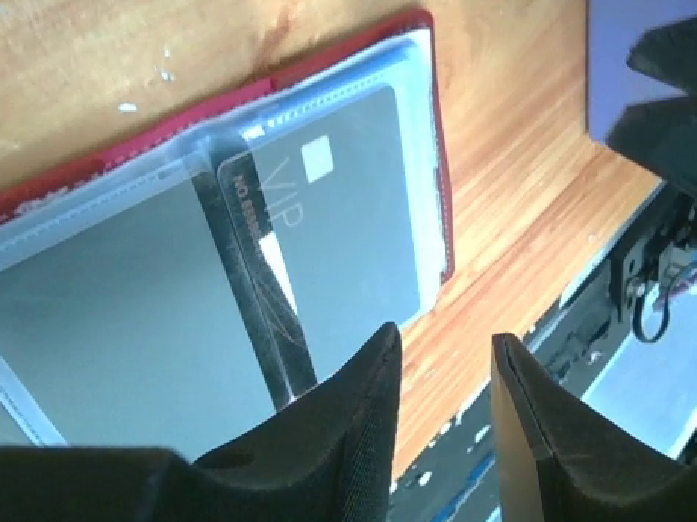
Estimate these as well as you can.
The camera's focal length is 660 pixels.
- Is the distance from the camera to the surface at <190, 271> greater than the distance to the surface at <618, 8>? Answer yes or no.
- No
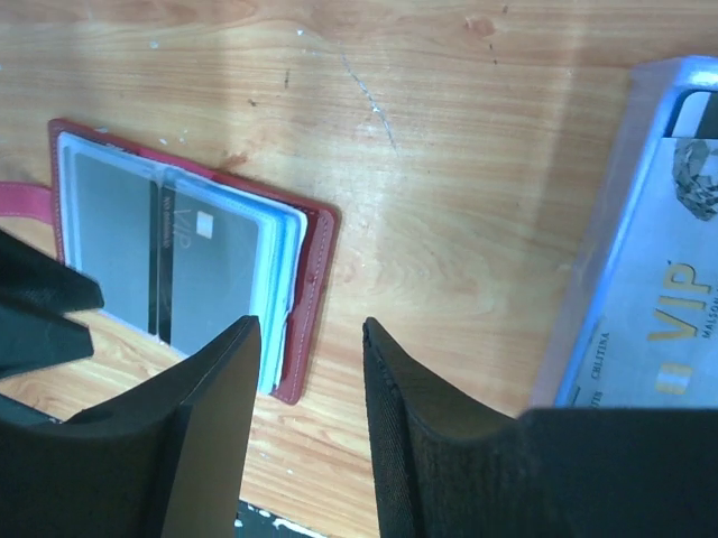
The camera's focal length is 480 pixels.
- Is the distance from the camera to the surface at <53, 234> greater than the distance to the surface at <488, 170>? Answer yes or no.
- Yes
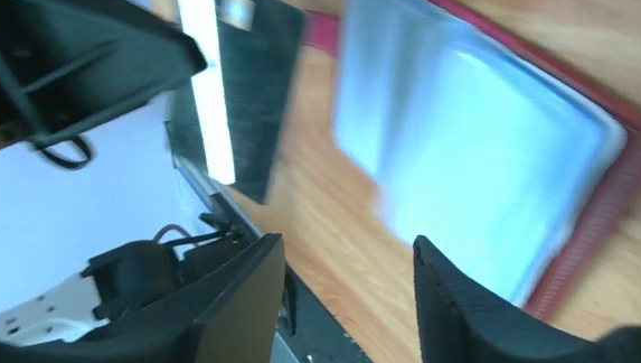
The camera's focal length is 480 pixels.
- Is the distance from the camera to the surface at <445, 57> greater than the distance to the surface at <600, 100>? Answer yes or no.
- Yes
